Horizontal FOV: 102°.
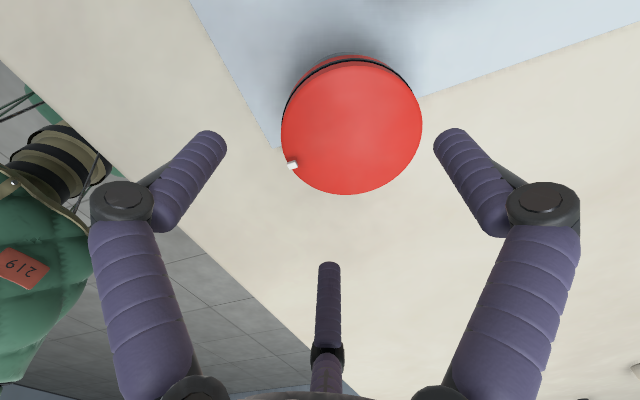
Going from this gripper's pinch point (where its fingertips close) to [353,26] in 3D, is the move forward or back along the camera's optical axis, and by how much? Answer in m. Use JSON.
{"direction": "forward", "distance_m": 0.089}

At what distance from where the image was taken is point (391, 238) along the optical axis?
0.403 m

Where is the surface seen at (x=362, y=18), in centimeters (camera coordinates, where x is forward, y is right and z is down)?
(21.5, 3.5, -15.0)

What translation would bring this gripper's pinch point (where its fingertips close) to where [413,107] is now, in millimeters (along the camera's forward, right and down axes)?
(57, 62, -64)

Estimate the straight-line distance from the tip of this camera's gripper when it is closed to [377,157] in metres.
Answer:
0.099

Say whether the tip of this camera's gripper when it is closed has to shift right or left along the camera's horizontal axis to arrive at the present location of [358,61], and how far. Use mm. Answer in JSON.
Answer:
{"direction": "right", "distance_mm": 22}

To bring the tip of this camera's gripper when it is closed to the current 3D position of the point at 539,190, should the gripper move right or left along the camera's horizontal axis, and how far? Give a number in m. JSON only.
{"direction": "right", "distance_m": 0.050}

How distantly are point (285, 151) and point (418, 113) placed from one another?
0.104m

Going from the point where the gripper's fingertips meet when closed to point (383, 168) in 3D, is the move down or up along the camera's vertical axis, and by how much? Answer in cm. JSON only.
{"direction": "up", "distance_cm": 2.4}

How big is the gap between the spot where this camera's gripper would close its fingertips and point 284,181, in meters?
0.206

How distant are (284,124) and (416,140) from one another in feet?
0.337

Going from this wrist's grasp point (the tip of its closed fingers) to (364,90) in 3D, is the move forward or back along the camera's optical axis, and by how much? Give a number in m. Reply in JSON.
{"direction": "forward", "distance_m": 0.048}

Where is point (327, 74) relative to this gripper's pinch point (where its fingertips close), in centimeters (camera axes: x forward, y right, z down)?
(4.2, 0.1, -8.0)

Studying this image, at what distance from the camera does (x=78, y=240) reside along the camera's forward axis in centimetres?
51.3

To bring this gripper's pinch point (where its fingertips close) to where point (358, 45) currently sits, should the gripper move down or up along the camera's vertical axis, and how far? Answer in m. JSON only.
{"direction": "up", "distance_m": 0.132}

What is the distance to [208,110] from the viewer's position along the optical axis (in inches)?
10.53

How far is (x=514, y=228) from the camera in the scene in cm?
6.5

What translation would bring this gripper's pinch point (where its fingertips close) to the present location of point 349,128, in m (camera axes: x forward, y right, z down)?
(0.067, 0.018, -0.051)

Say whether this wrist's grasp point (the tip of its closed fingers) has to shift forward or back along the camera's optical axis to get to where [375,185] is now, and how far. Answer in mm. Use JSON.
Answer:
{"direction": "forward", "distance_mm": 103}

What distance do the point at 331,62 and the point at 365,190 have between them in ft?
0.354
